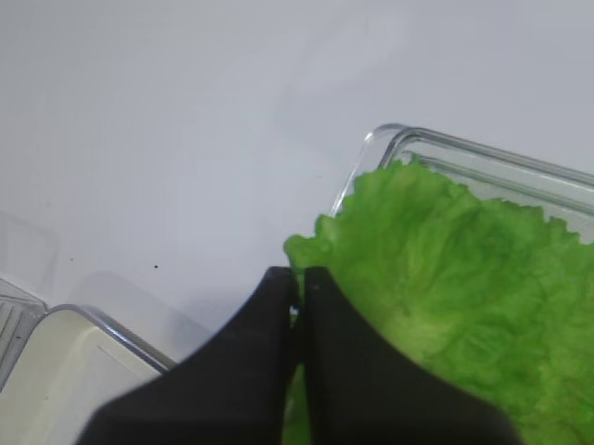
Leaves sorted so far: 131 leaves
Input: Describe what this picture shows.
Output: A dark gripper reaches towards a frilly green leaf by a clear container, with another container at the lower left.
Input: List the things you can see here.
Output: A ruffled green leaf, a clear container, part of a pale tray and dark gripper fingers are in view.
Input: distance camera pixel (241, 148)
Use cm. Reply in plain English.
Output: 27.7cm.
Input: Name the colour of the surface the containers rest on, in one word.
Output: White
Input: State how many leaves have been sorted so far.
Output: So far, 131 leaves have been sorted.
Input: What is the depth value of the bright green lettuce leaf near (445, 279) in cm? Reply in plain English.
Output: Looks like 15.6cm.
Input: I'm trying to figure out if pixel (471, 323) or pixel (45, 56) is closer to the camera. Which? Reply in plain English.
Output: It's pixel (471, 323).
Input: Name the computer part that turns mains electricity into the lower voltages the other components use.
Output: The power supply unit
